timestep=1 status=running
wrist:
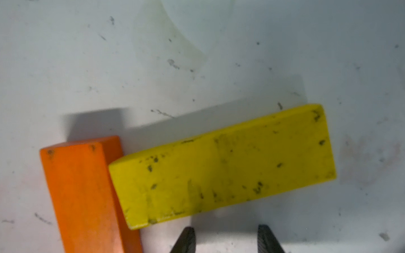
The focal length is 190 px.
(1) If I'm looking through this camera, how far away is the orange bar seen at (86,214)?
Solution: 9.0 cm
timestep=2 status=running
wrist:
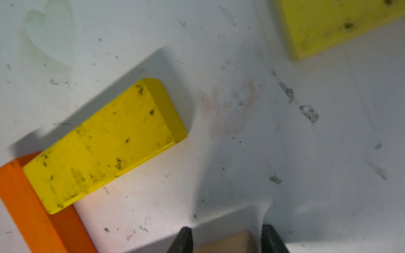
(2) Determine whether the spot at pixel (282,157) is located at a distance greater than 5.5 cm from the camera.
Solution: Yep
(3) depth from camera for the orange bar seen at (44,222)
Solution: 11.9 cm
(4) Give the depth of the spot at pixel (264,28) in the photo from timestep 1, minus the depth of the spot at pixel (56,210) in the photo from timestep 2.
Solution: -3.3 cm
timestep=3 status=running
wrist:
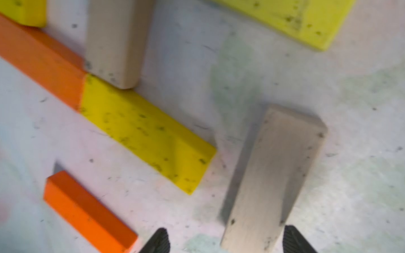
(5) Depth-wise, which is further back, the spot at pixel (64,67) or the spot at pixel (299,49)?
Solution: The spot at pixel (64,67)
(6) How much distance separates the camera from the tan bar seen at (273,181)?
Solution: 9.5 cm
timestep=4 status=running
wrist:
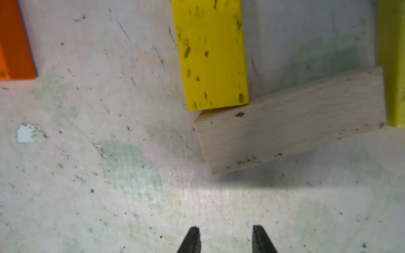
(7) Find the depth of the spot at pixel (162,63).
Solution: 10.3 cm
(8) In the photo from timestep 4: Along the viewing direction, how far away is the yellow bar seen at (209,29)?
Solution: 8.2 cm
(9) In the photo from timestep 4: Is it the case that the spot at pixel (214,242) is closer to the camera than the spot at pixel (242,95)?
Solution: Nope
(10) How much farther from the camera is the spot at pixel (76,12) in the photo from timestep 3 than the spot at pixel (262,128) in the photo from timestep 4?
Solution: 4.1 cm
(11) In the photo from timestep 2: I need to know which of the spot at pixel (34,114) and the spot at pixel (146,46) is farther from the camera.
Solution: The spot at pixel (34,114)
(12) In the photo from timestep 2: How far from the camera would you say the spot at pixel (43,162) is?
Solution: 10.9 cm
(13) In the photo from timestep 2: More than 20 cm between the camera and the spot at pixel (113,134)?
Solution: Nope
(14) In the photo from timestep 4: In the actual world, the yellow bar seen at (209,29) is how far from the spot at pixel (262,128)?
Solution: 4.9 cm
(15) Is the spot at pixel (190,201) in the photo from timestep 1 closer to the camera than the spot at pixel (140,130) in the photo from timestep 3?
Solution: Yep
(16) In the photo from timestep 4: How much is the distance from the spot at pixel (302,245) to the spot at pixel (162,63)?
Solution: 13.7 cm
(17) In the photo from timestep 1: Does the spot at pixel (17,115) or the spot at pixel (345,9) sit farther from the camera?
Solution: The spot at pixel (17,115)
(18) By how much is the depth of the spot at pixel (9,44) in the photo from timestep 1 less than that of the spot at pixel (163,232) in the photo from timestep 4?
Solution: 3.0 cm
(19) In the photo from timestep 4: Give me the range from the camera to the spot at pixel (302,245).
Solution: 12.0 cm
